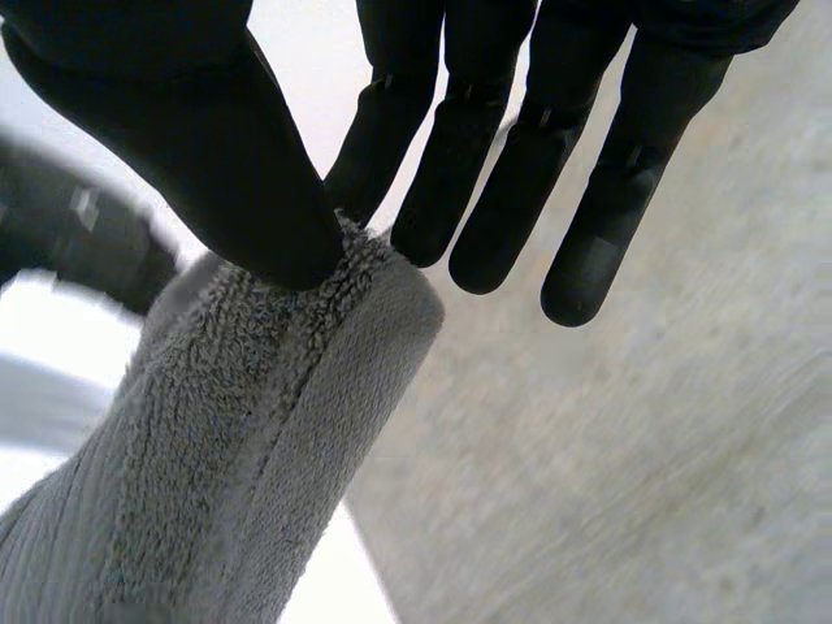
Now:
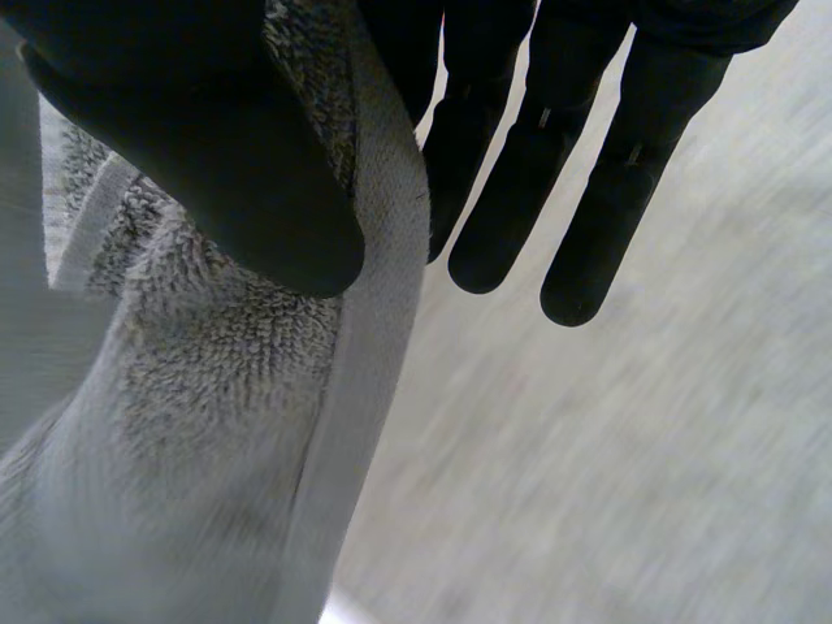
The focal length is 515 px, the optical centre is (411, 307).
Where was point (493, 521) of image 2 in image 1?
out of view
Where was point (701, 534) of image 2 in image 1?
out of view
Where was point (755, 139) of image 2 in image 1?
out of view
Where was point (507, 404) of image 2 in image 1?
out of view
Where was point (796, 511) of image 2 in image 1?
out of view
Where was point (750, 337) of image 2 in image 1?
out of view
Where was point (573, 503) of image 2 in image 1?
out of view
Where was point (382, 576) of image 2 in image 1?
out of view
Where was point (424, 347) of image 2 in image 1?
[614, 584]
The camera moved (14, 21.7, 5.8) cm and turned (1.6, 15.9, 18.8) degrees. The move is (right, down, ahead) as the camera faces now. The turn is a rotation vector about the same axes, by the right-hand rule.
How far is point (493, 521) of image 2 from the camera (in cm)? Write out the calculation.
In image 1: out of view, so can't triangulate
Depth by eye: about 48.5 cm
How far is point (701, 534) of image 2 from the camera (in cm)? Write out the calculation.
In image 1: out of view, so can't triangulate
Depth by eye: about 42.0 cm
